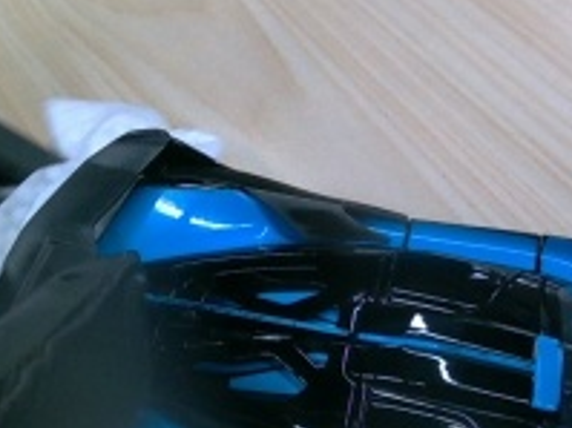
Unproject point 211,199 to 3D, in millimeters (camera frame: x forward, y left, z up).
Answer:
(118, 13, 3)

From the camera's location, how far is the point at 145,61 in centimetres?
18.6

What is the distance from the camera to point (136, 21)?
7.78 inches

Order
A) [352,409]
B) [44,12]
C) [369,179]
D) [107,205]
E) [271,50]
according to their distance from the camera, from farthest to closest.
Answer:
1. [44,12]
2. [271,50]
3. [369,179]
4. [107,205]
5. [352,409]

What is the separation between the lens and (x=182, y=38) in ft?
0.626

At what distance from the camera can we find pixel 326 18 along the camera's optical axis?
7.43 inches

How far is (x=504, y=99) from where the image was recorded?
0.163 meters

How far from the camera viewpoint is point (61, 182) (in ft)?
0.395

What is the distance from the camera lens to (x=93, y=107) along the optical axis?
0.170 m

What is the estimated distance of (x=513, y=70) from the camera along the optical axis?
0.552 ft

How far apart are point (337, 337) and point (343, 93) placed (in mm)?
92

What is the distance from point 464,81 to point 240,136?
0.204 feet

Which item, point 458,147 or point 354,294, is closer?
point 354,294

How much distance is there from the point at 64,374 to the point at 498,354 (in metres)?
0.058

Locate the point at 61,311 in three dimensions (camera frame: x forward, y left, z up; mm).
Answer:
(71, 24, -11)

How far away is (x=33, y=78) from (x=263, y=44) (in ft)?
0.214

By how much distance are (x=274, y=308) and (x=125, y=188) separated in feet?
0.124

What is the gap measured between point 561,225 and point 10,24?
171 mm

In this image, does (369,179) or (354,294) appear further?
(369,179)

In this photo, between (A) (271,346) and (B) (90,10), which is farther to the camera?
(B) (90,10)

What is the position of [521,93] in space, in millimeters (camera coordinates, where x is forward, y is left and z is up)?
(163, -63, 32)

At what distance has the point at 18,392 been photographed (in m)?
0.060

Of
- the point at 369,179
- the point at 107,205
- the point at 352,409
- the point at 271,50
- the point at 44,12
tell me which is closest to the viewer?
the point at 352,409
